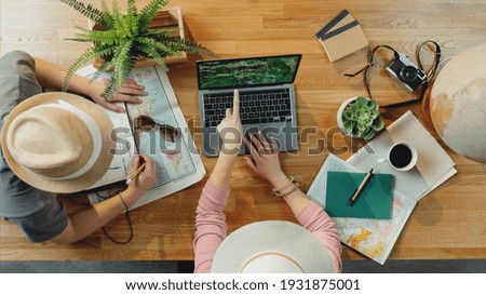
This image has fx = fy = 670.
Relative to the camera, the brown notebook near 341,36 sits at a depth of 2150 mm.
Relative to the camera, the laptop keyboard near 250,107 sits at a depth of 2124 mm.
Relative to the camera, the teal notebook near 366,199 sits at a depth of 2138 mm.
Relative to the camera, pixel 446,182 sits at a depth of 2134 mm.
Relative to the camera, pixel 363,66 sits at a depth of 2163 mm.
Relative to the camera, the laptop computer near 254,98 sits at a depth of 2120 mm.
